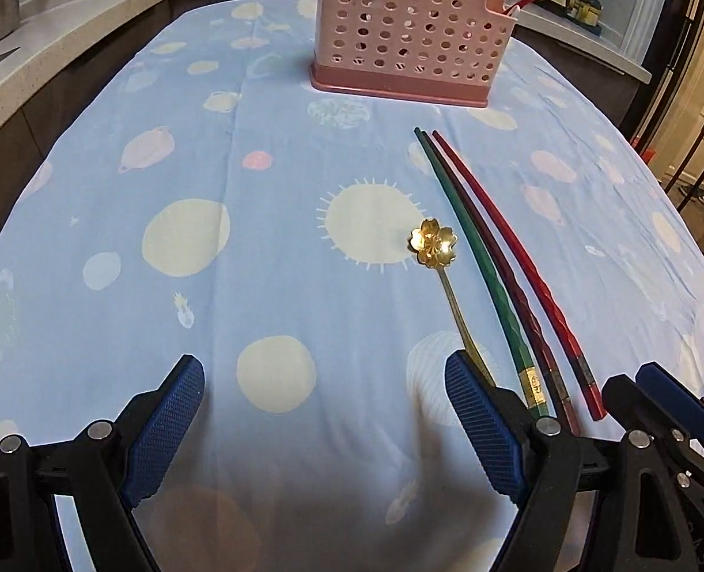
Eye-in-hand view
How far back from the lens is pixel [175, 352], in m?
Looks like 0.142 m.
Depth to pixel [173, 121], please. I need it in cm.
I'd say 23.2 cm.
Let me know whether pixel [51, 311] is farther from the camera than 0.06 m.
yes
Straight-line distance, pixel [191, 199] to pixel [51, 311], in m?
Best guess: 0.106 m.
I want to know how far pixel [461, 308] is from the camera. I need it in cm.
That's 17.7 cm.
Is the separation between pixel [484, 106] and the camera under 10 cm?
no
